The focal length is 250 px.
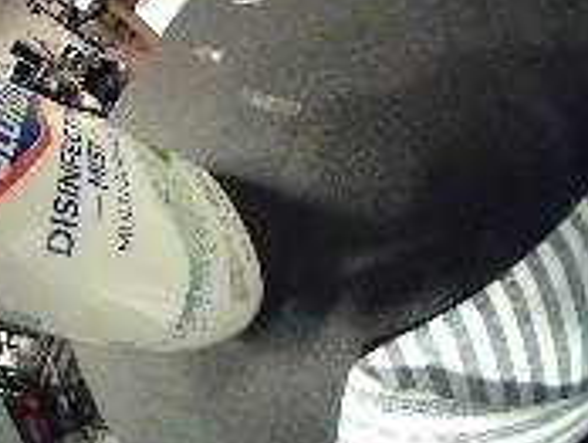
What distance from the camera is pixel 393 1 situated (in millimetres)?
110

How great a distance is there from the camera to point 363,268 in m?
0.11

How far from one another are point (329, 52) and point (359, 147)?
0.06 m

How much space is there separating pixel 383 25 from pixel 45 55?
548.3 cm

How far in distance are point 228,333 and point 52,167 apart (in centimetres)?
9.8

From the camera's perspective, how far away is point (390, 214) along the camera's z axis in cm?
10.7

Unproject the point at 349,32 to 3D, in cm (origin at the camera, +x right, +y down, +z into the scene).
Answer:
(3.8, -10.7, 12.2)

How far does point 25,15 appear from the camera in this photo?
1.84 meters

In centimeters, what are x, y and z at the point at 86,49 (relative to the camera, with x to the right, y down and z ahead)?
(-350.9, -255.7, 265.2)

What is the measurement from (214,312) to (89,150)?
7.6cm

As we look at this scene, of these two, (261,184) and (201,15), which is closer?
(261,184)

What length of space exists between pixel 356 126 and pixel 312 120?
0.97 inches

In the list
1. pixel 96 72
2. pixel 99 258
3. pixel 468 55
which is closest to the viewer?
pixel 99 258

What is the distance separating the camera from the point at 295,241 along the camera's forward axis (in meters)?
0.12

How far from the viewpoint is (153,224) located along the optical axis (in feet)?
0.26

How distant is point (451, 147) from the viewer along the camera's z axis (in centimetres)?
9.8

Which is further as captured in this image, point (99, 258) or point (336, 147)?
point (336, 147)

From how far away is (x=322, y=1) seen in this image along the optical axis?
0.13m

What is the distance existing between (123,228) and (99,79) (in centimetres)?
340.9

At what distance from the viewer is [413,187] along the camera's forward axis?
0.341 feet

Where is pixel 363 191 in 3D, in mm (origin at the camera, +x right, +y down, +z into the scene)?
(30, -12, 113)

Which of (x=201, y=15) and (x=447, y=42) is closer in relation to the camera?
(x=447, y=42)

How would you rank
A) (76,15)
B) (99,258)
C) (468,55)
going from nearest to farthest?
(99,258) < (468,55) < (76,15)
